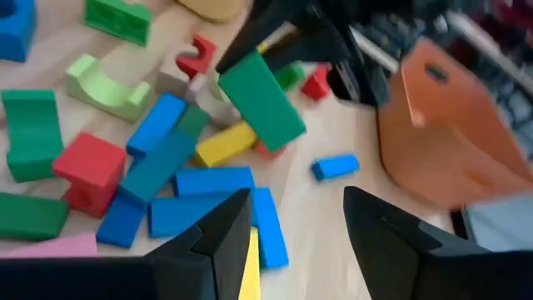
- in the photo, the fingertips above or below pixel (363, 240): above
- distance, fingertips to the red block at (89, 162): 13cm
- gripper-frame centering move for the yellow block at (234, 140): left 5cm, down 3cm
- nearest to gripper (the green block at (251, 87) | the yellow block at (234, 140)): the green block
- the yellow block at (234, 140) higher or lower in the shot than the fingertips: higher
